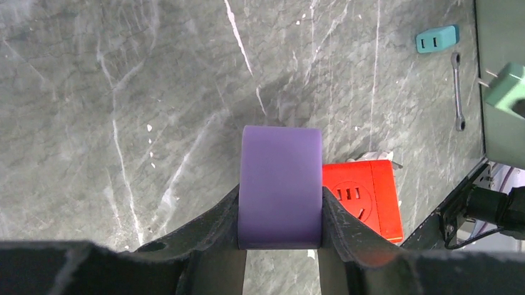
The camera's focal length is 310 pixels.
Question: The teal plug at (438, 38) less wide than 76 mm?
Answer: yes

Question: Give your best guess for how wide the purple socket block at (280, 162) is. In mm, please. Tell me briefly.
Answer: About 32 mm across.

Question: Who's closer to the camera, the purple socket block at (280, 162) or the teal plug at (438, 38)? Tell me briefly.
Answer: Should be the purple socket block.

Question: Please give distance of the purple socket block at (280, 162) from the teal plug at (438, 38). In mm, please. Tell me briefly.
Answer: About 377 mm apart.

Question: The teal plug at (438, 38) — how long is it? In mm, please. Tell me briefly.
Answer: My estimate is 55 mm.

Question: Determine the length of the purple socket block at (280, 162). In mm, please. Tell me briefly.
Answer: Best guess, 48 mm.

